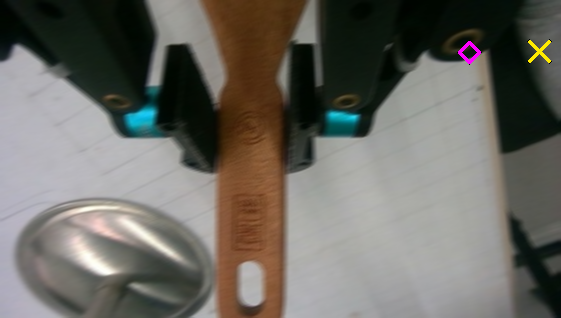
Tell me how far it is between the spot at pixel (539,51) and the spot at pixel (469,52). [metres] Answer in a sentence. The real-world distance between the spot at pixel (539,51) and the spot at pixel (469,52) is approximately 0.26 m.
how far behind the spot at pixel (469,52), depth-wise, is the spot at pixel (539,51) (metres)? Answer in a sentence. Depth-wise, the spot at pixel (539,51) exceeds the spot at pixel (469,52) by 0.18 m.
